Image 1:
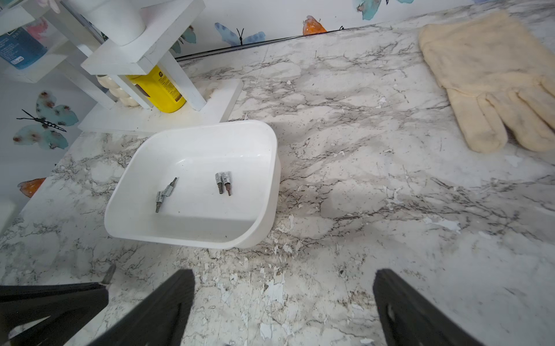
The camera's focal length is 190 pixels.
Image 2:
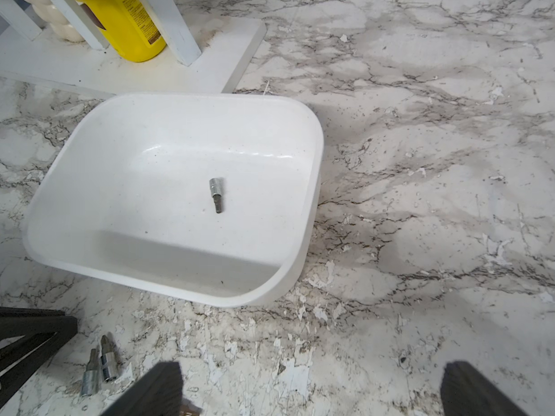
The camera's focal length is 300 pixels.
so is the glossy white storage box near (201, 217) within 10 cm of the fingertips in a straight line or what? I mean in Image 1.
No
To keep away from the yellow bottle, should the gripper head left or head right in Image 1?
Right
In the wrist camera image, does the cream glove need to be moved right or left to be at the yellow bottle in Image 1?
Left
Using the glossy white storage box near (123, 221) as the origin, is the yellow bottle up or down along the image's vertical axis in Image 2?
Up
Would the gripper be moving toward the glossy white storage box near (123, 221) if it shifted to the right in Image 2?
No
